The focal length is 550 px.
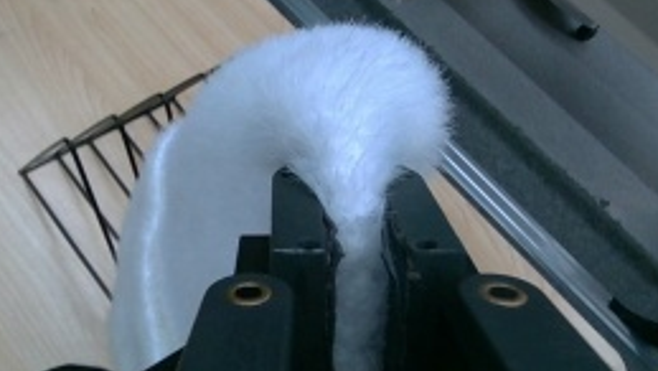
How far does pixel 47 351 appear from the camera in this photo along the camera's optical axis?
0.401m

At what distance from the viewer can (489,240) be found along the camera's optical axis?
22.96 inches

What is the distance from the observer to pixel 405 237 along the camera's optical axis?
83 mm

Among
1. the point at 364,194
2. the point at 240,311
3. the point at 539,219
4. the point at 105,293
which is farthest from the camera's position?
the point at 539,219

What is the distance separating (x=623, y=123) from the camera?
1.721m

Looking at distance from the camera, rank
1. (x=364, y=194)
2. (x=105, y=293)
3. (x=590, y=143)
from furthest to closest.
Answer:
(x=590, y=143) > (x=105, y=293) > (x=364, y=194)

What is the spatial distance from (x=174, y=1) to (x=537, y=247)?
1106 millimetres

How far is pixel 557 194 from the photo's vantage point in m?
1.497

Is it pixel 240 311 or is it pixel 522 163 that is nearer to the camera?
pixel 240 311

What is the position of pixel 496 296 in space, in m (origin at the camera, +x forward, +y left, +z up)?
(0.074, -0.022, -0.014)

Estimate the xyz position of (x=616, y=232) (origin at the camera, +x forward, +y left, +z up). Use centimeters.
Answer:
(149.8, -75.1, -12.2)

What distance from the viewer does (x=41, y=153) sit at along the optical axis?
46.7 cm

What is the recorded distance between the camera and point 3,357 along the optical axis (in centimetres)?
39.1

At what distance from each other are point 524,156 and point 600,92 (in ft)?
1.454

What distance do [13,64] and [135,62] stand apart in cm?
11.2

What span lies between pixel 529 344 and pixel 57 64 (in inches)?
21.65

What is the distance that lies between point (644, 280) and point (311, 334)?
1.604 m

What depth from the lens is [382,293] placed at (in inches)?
3.68

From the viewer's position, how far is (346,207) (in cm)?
9.6

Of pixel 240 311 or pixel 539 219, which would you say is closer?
pixel 240 311

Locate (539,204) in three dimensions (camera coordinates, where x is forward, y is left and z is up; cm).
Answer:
(146.0, -54.1, -4.8)

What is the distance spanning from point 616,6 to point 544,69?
0.422 meters

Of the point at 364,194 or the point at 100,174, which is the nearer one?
the point at 364,194
